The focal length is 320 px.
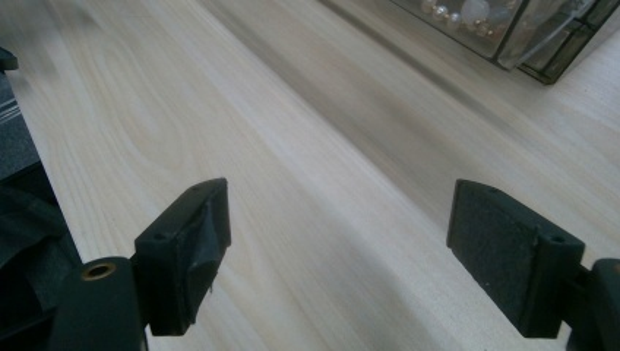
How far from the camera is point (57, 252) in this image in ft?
0.882

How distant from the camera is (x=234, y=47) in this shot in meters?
0.223

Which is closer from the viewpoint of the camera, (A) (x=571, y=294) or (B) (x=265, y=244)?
(A) (x=571, y=294)

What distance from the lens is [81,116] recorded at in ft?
0.666

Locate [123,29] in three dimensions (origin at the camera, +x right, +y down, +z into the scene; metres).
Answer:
(-0.143, -0.112, 0.242)

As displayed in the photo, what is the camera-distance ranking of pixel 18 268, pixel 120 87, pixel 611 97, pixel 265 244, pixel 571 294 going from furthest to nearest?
pixel 18 268 → pixel 120 87 → pixel 611 97 → pixel 265 244 → pixel 571 294

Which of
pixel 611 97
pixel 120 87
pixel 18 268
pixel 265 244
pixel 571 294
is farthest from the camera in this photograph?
pixel 18 268

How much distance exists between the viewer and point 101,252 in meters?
0.155

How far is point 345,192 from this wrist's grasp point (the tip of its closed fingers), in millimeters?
51

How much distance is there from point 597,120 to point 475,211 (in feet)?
0.482

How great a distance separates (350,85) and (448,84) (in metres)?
0.059

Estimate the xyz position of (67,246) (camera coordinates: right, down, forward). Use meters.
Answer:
(-0.210, 0.062, 0.275)

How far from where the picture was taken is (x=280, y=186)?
167mm

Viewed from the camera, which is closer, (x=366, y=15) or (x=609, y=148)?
(x=609, y=148)

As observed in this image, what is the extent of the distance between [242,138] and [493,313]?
5.88 inches

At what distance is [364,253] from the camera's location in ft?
0.481

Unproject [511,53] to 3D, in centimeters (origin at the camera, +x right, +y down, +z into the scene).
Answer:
(6.9, -4.2, 10.7)

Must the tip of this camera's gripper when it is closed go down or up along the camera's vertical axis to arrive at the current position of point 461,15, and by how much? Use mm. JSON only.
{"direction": "up", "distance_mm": 65}

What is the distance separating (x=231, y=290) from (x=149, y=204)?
0.217 ft

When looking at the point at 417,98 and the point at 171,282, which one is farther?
the point at 417,98

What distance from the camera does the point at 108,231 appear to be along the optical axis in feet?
0.528

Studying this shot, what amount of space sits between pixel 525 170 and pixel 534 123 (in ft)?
0.105

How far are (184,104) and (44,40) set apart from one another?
14.6cm

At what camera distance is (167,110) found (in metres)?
0.199

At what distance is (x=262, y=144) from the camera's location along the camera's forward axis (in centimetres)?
18.1

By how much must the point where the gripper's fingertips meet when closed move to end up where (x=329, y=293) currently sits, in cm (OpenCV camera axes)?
(0.0, 4.5, 2.7)

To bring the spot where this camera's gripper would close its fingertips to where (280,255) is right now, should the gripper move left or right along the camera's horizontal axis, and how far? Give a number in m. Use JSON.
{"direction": "left", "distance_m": 0.023}
